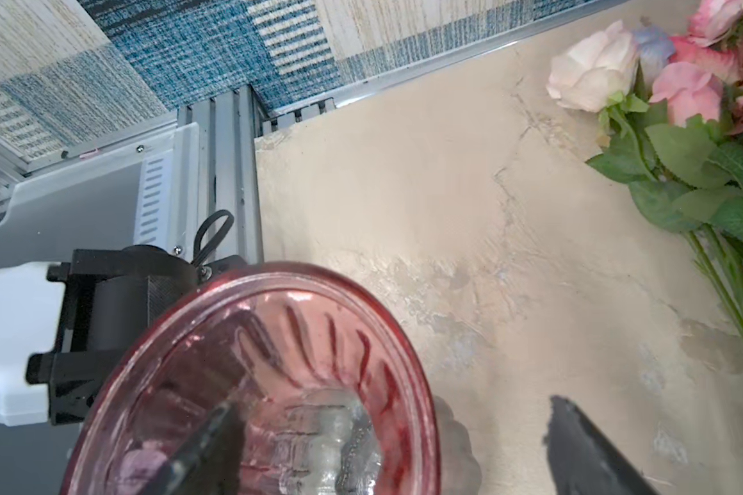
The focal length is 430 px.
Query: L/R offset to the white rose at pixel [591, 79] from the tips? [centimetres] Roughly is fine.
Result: 15 centimetres to the right.
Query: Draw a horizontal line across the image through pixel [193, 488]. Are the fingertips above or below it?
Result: Above.
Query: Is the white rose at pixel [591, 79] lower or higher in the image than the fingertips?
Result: Higher.
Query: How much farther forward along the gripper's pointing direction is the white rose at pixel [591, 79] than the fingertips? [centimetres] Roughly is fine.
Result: ~27 centimetres.
